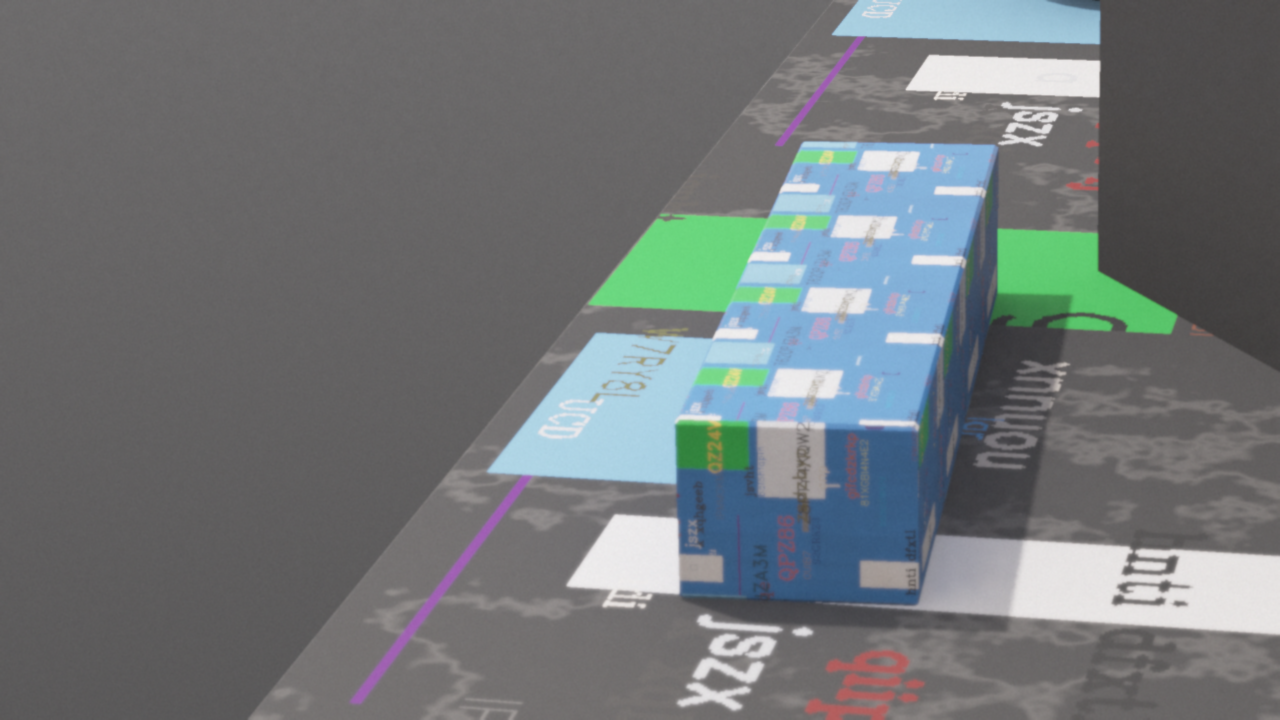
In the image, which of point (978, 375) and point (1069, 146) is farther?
point (1069, 146)

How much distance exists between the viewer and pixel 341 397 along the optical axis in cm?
331.5

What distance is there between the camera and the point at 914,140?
1.04 metres

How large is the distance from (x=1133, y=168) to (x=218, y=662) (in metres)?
1.95

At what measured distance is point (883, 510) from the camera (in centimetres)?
73.3

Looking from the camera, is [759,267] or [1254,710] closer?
[1254,710]

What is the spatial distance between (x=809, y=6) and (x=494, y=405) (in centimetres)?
138.4

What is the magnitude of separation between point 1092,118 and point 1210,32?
0.630 ft

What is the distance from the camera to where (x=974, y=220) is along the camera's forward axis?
849 millimetres

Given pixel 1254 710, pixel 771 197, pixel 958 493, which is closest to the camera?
pixel 1254 710

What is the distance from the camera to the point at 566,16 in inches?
178.91

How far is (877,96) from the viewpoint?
3.551 ft

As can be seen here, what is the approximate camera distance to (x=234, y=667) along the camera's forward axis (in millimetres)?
2779

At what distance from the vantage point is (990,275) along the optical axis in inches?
35.06

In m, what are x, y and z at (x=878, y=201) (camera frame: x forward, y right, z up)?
(0.863, 0.052, 0.035)

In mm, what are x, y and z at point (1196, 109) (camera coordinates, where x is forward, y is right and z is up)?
(874, 123, 56)

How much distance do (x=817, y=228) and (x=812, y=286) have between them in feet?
0.13
